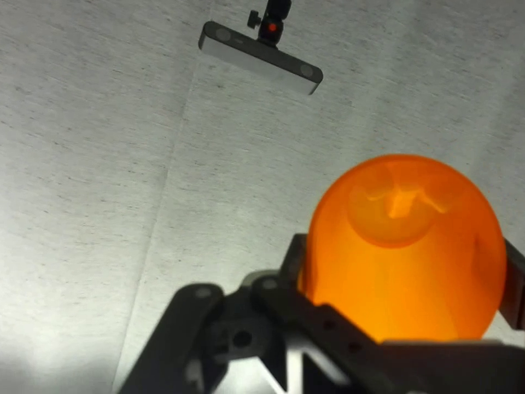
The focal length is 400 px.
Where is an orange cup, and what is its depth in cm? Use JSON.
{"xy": [401, 285], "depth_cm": 16.0}
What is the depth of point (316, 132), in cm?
105.9
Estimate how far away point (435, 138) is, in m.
1.086
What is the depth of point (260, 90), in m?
1.010
